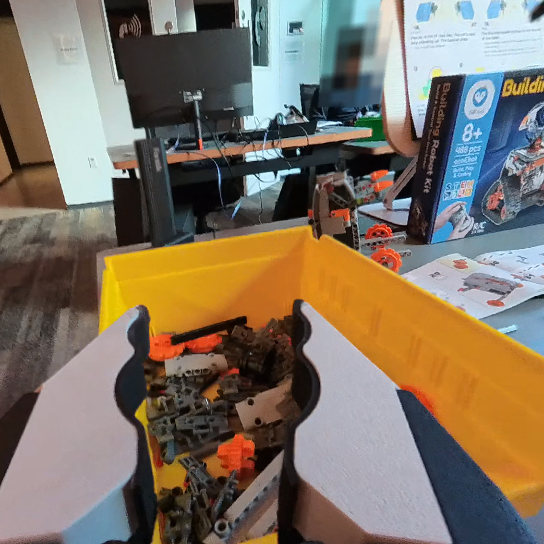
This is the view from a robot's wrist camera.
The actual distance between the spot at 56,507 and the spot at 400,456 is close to 64 millimeters.
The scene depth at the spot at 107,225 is 3705 millimeters.
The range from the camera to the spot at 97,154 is 4292 millimeters.
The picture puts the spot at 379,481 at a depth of 68 millimeters.
